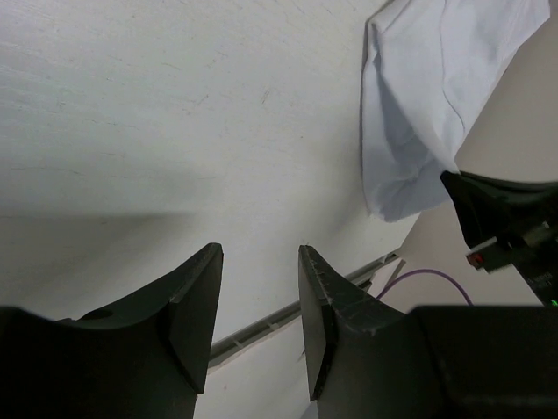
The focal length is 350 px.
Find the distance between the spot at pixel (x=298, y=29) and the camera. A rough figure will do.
172 mm.

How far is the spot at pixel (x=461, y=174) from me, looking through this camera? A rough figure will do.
It's 335 mm away.

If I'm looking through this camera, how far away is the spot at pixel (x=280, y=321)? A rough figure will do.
Depth: 394 mm.

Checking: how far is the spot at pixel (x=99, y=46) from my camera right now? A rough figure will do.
I'd say 107 mm.

